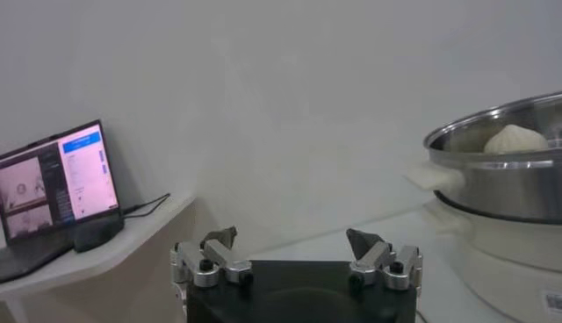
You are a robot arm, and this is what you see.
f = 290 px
In the depth comparison of point (516, 145) and point (99, 92), the closer one is point (516, 145).
The range from the camera to point (158, 46) is sixty-nine centimetres.
Point (35, 162) lies at roughly seventy-six centimetres from the camera.
From where the picture was taken, point (192, 204) is about seventy-five centimetres away.
The scene depth at point (4, 153) is eighty centimetres.
The distance separating point (192, 204) and point (29, 101) is roughly fifty-two centimetres.
Along the camera's viewing axis, point (29, 101) is seventy-six centimetres out.
